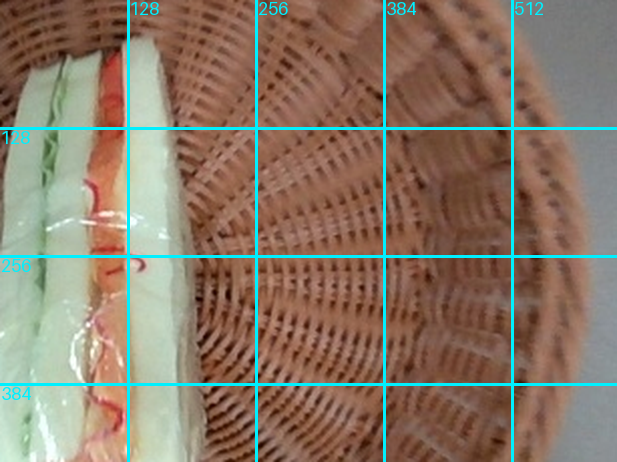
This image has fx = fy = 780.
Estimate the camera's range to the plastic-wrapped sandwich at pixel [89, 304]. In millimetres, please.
227 millimetres.
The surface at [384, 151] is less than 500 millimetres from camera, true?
Yes.
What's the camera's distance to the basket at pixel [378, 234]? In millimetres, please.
300 millimetres.
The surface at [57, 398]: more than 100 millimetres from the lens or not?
Yes.
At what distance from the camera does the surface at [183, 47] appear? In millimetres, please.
280 millimetres.
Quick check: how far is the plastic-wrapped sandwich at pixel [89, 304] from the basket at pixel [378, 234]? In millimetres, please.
118 millimetres.
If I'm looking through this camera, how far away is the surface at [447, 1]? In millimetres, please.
253 millimetres.
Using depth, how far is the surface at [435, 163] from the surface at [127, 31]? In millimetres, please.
121 millimetres.
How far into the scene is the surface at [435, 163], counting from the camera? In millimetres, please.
289 millimetres.
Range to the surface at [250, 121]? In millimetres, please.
289 millimetres.
